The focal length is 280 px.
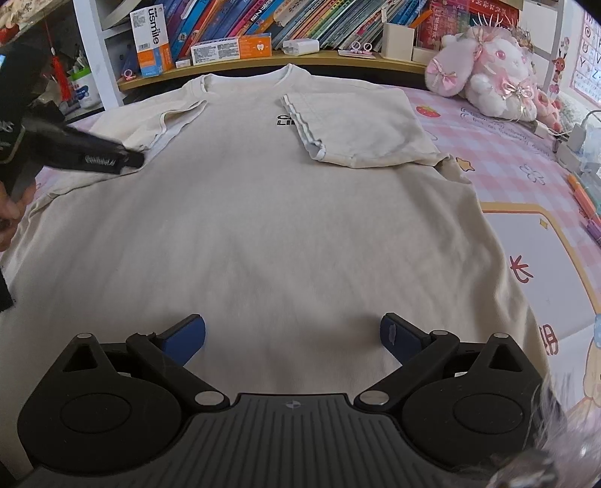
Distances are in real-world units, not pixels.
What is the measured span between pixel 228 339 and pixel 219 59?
47.0 centimetres

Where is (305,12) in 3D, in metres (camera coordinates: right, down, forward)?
(0.026, -0.438, 0.375)

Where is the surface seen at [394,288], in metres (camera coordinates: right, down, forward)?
(0.064, 0.023, 0.165)

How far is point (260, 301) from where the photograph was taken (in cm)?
16.3

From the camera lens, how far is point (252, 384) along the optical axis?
13.3cm

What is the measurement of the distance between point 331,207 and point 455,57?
394 millimetres

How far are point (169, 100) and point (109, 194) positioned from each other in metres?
0.243

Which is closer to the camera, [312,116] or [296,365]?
[296,365]

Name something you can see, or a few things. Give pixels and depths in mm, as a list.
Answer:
- cream T-shirt [263, 210]: 210 mm
- wooden shelf [338, 60]: 396 mm
- pink plush toy [485, 71]: 304 mm

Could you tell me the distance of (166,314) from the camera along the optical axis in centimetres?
15.9

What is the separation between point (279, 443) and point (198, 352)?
0.374ft

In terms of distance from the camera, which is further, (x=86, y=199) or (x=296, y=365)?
(x=86, y=199)

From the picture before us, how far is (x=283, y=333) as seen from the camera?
15.1cm

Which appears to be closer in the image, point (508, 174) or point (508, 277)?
point (508, 277)

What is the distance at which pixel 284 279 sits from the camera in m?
0.173

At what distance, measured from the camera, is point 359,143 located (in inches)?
10.35

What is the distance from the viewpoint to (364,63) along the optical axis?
397 millimetres

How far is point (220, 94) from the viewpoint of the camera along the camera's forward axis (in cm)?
37.6
